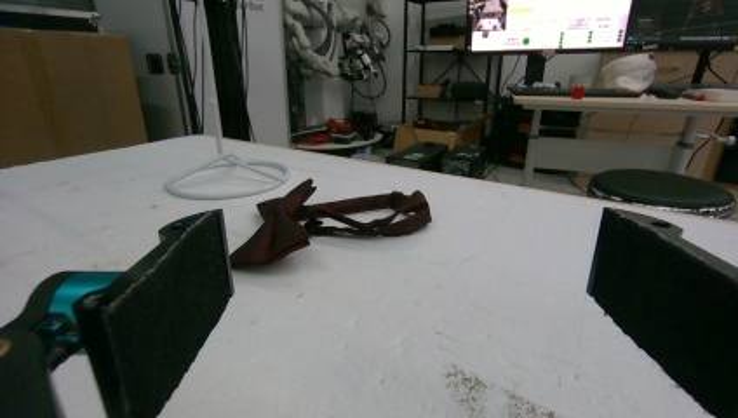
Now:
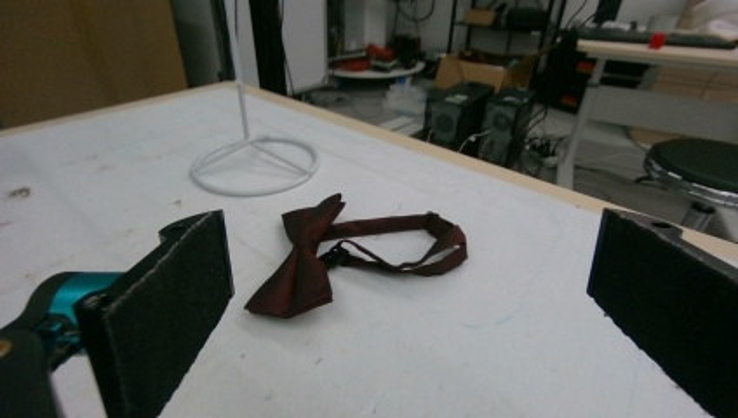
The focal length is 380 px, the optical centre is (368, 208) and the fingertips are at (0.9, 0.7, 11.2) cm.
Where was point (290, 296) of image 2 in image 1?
[269, 247]
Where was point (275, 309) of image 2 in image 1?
[255, 257]
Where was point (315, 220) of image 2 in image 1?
[289, 198]
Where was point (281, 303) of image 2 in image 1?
[260, 253]
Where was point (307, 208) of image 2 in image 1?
[280, 197]
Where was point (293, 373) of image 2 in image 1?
[276, 304]
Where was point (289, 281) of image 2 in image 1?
[268, 236]
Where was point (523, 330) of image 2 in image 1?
[486, 263]
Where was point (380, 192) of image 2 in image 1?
[348, 189]
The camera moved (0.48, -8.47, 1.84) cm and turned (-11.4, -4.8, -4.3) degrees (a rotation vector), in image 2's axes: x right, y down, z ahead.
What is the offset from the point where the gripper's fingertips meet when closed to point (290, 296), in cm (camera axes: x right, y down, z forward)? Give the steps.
Same point in image 1: (269, 247)
Lens distortion: small
Without the rotation = (269, 247) rotated by (11.4, 4.8, 4.3) degrees = (303, 165)
Parallax in y = 165 - 296 = -131 px
Pixels from centre = 165 - 208 = -43 px
Depth = (focal length * move down - pixels from centre * move ahead) / parallax = (380 * (-8.47) - (-43) * 1.84) / (-131) = (-3218.6 - (-79.12)) / (-131) = -3139.48 / (-131) = 24.0 cm
Right of the camera = (x - centre x) * depth / focal length = (290 - 368) * 24.0 / 380 = -4.9 cm
Down from the camera = (y - centre y) * depth / focal length = (296 - 208) * 24.0 / 380 = 5.6 cm
From the fingertips = (right, down, depth) - fingertips = (-4.9, 5.6, 24.0) - (0.9, 0.7, 11.2) = (-5.8, 4.9, 12.8) cm
Between the fingers? no
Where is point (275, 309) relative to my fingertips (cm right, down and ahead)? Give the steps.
Same point in image 1: (255, 257)
Lens distortion: small
Without the rotation = (255, 257) rotated by (11.4, 4.8, 4.3) degrees = (289, 174)
Parallax in y = 174 - 309 = -135 px
Pixels from centre = 174 - 208 = -34 px
Depth = (focal length * move down - pixels from centre * move ahead) / parallax = (380 * (-8.47) - (-34) * 1.84) / (-135) = (-3218.6 - (-62.56)) / (-135) = -3156.04 / (-135) = 23.4 cm
Right of the camera = (x - centre x) * depth / focal length = (275 - 368) * 23.4 / 380 = -5.7 cm
Down from the camera = (y - centre y) * depth / focal length = (309 - 208) * 23.4 / 380 = 6.2 cm
From the fingertips = (right, down, depth) - fingertips = (-5.7, 6.2, 23.4) - (0.9, 0.7, 11.2) = (-6.6, 5.5, 12.2) cm
Between the fingers? no
